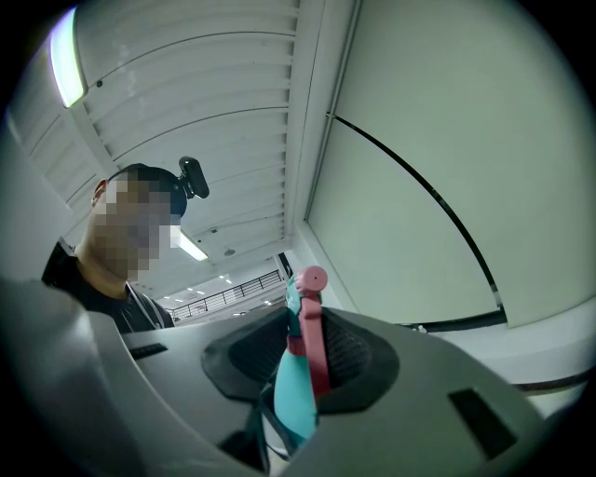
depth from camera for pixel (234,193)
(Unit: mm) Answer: roughly 1836 millimetres
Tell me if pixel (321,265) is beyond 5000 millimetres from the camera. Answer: no
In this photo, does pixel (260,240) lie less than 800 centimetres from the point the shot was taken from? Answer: yes
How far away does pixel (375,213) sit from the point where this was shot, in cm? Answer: roughly 118.0 centimetres
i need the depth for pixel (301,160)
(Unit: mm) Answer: roughly 1582 millimetres
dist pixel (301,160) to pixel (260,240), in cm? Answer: roughly 209.6 centimetres
